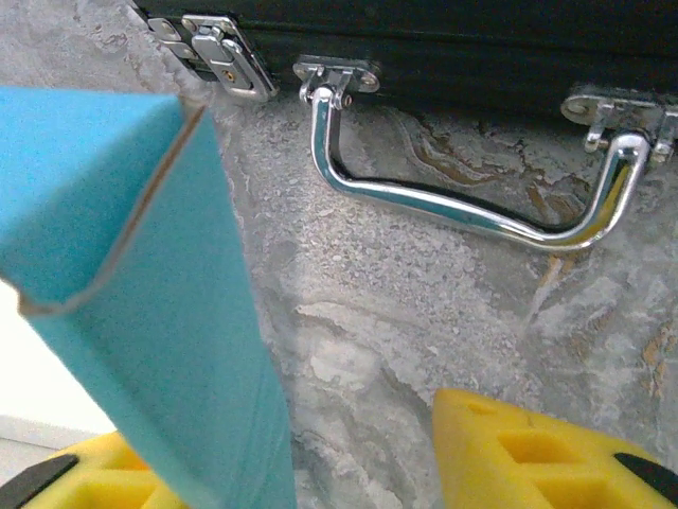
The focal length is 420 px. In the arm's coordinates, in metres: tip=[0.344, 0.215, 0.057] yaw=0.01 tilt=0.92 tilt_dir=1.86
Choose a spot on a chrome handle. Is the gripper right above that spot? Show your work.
Chrome handle: pixel (629, 148)
Where the gripper would land: (390, 420)
Error right in the picture ≈ 0.075 m
Error up in the picture ≈ 0.060 m
Picture right, in the arm's axes = (cos(yaw), sin(yaw)) = (cos(0.01), sin(0.01)) = (1.000, 0.010)
Picture up, in the arm's axes = (-sin(yaw), cos(yaw)) = (-0.010, 1.000)
Move = error right × picture right + error up × picture up = 0.075 × (1.000, 0.010) + 0.060 × (-0.010, 1.000) = (0.074, 0.061) m
New position = tip + move = (0.344, 0.215) + (0.074, 0.061) = (0.418, 0.276) m
Length of the move = √(0.074² + 0.061²) = 0.096 m
Lined up (within 0.02 m)? 0.096 ≥ 0.02, so no
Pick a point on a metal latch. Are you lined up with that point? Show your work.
Metal latch: pixel (219, 45)
Where the gripper would land: (390, 420)
Error right in the picture ≈ -0.045 m
Error up in the picture ≈ 0.130 m
Picture right, in the arm's axes = (cos(yaw), sin(yaw)) = (cos(0.01), sin(0.01)) = (1.000, 0.010)
Picture up, in the arm's axes = (-sin(yaw), cos(yaw)) = (-0.010, 1.000)
Move = error right × picture right + error up × picture up = -0.045 × (1.000, 0.010) + 0.130 × (-0.010, 1.000) = (-0.046, 0.130) m
New position = tip + move = (0.344, 0.215) + (-0.046, 0.130) = (0.298, 0.345) m
Length of the move = √((-0.046)² + 0.130²) = 0.138 m
Lined up (within 0.02 m)? 0.138 ≥ 0.02, so no
